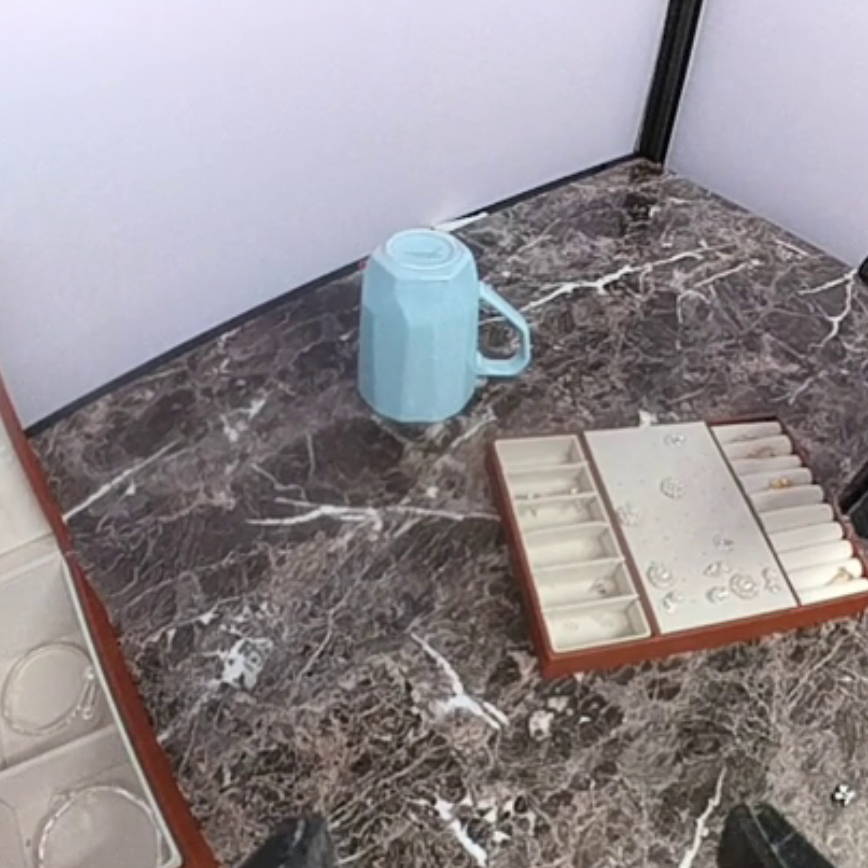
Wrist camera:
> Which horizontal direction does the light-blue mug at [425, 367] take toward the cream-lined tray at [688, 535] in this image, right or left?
Right.
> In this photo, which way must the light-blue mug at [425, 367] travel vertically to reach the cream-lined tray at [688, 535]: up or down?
Down.
